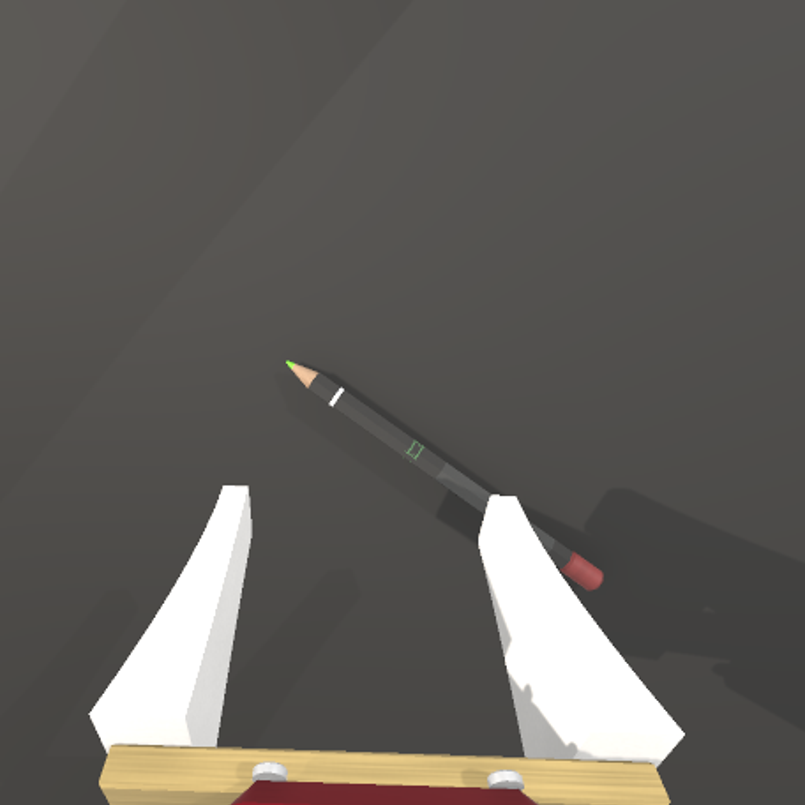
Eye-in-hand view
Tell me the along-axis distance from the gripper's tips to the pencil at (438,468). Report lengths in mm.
Approx. 28 millimetres.
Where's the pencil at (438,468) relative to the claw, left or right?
Right.
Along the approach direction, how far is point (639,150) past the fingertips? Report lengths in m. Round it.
Approx. 0.04 metres.
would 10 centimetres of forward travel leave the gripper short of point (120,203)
No.
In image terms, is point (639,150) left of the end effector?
No.
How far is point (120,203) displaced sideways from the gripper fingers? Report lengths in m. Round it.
Left 0.08 metres.
